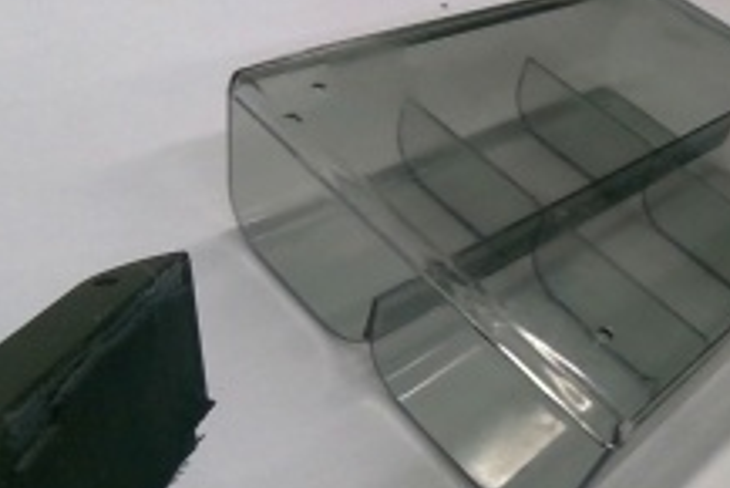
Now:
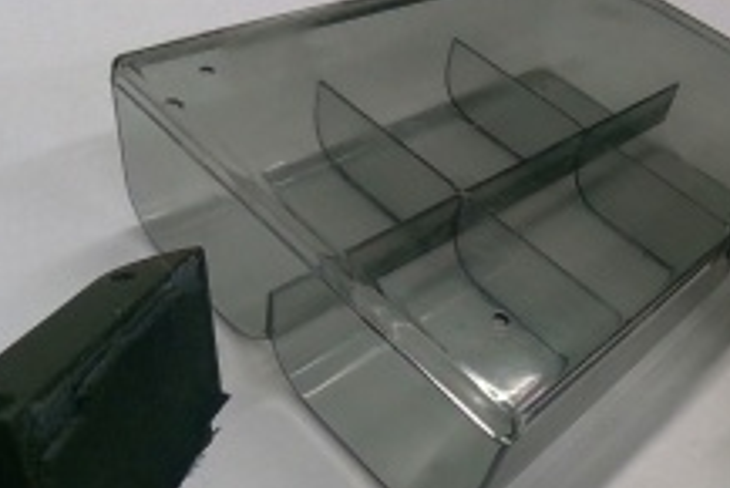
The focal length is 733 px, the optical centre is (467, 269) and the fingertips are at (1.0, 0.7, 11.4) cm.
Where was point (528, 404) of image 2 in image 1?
[634, 412]
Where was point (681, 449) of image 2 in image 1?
out of view
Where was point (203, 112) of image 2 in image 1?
[315, 126]
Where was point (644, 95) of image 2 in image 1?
[707, 119]
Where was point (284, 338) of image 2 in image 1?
[382, 341]
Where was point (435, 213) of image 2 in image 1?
[519, 228]
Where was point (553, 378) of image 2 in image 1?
[653, 389]
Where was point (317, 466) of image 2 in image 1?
[410, 463]
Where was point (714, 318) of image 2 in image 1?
out of view
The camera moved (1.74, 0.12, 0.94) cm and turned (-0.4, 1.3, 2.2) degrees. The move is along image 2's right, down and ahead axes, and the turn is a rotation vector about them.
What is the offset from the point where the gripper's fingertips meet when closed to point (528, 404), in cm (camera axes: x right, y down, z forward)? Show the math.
In image 1: (634, 412)
Lens distortion: small
With the camera's turn undone = (634, 412) rotated by (0.4, -1.3, -2.2) degrees = (622, 400)
Shift in x = 622 - 528 = 94 px
Pixels from centre = 622 - 467 = 155 px
Depth = (focal length · move right - pixels from centre · move ahead) / shift = (733 · 1.74 - 155 · 0.94) / 94 = (1275.42 - 145.7) / 94 = 1129.72 / 94 = 12.0 cm
Right of the camera = (x - centre x) · depth / focal length = (528 - 467) · 12.0 / 733 = 1.0 cm
Down from the camera = (y - centre y) · depth / focal length = (404 - 269) · 12.0 / 733 = 2.2 cm
From the fingertips = (right, down, depth) - fingertips = (1.0, 2.2, 12.0) - (1.0, 0.7, 11.4) = (0.0, 1.5, 0.6) cm
Between the fingers? maybe
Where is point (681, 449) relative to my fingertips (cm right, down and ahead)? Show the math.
In image 1: out of view, so can't triangulate
Depth by eye ≈ 18.5 cm
Right of the camera = (x - centre x) · depth / focal length = (681 - 467) · 18.5 / 733 = 5.4 cm
Down from the camera = (y - centre y) · depth / focal length = (449 - 269) · 18.5 / 733 = 4.5 cm
From the fingertips = (right, down, depth) - fingertips = (5.4, 4.5, 18.5) - (1.0, 0.7, 11.4) = (4.4, 3.8, 7.1) cm
Between the fingers? no
